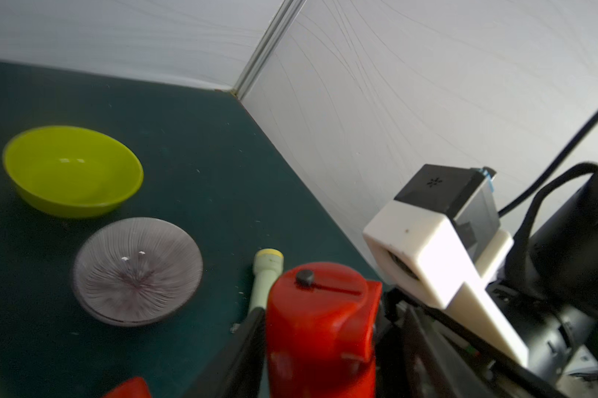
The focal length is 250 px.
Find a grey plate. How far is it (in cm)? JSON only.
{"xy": [138, 270], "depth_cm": 29.3}
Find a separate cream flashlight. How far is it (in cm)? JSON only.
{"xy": [267, 275], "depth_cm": 38.9}
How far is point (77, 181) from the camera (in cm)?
31.0
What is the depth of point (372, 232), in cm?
10.2
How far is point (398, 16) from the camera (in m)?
0.588
